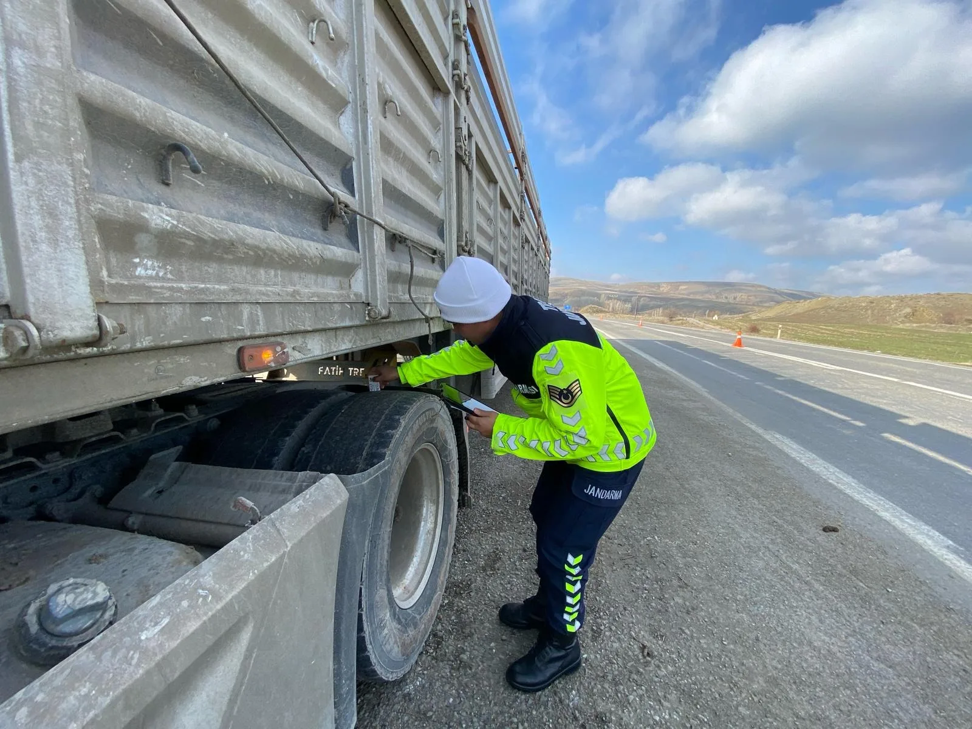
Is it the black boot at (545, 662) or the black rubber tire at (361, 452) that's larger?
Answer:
the black rubber tire
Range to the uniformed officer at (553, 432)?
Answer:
1.79 m
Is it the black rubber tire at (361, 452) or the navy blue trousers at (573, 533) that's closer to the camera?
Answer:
the black rubber tire
